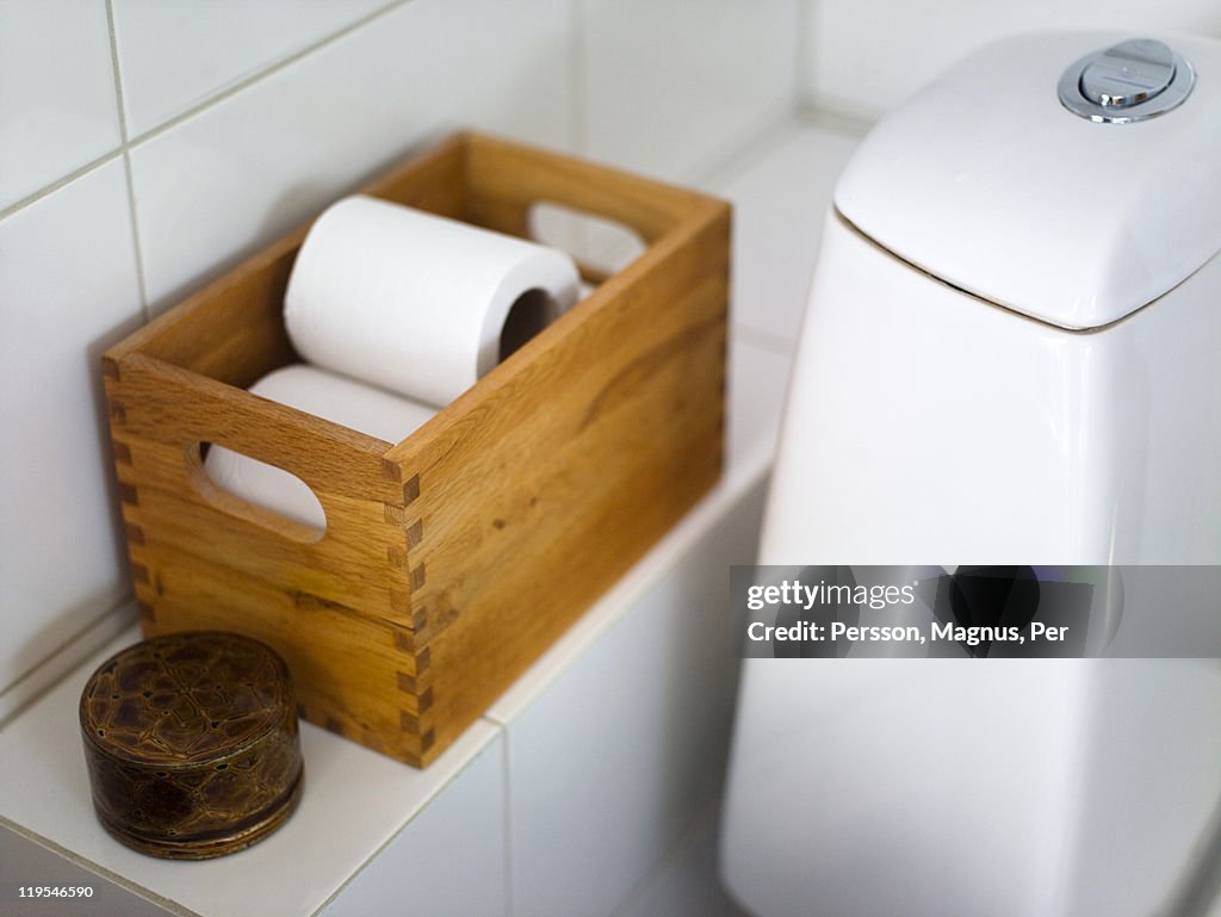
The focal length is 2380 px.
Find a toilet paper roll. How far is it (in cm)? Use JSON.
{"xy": [419, 298], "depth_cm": 104.3}
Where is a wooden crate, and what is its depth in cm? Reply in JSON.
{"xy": [445, 491], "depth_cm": 97.8}
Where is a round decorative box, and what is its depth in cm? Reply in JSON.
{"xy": [193, 744], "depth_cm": 95.5}
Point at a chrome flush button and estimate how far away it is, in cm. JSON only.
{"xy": [1127, 82], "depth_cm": 101.0}
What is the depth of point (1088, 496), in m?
0.969
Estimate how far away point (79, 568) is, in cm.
106.3
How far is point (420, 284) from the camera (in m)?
1.044
